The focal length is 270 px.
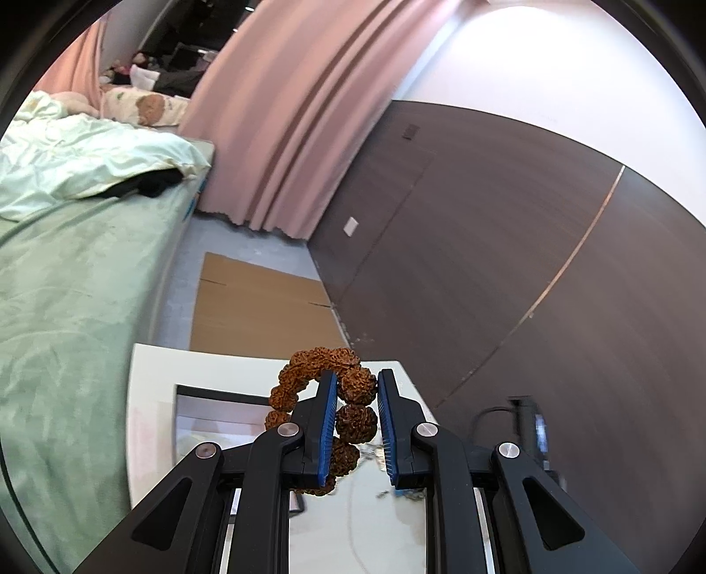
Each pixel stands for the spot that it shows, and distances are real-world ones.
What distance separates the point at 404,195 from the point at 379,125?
70.3 cm

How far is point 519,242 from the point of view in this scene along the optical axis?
0.67m

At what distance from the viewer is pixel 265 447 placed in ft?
0.22

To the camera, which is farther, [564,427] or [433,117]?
[433,117]

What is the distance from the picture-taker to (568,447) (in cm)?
44.0

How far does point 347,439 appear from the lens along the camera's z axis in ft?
0.36

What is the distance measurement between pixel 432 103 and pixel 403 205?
62.7 centimetres

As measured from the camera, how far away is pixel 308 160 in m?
1.38

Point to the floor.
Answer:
(175, 298)

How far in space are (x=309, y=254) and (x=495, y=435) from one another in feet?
4.97

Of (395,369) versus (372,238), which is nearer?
(395,369)

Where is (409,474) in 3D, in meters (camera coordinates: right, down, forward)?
(0.015, 0.047, 0.065)

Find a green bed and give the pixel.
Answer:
(66,283)

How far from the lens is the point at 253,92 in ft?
3.33

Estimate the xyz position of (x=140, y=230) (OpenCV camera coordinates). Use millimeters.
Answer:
(-418, -150, 392)

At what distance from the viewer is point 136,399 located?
19.8 centimetres

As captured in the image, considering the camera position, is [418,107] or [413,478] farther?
[418,107]

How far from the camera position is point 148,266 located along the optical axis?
355mm

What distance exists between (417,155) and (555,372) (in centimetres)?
105.3
